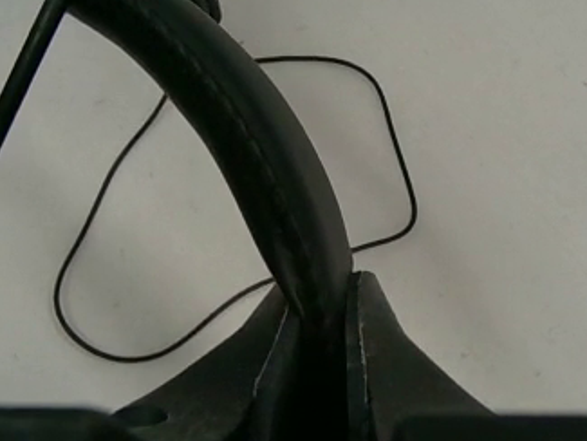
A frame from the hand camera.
Taking depth into account, what's the distance between the surface at (x=38, y=257) and the surface at (x=331, y=270)? [centimeters] A rough figure will do. Leave out the unit.
39
Taking depth into account, what's the distance between the surface at (x=582, y=297) and the surface at (x=443, y=181)? [centimeters] A rough figure will do. Leave out the unit.
12
Taking depth into account, what's the distance between the surface at (x=73, y=217) and the surface at (x=251, y=360)? [centimeters] A rough figure will do. Leave out the unit.
40
What depth does the camera see the surface at (x=331, y=270) at? [centimeters] A rough figure will do. Leave out the unit.
11
From the camera, how far is the surface at (x=582, y=297)? [centimeters] A rough figure will do. Leave out the unit.
45
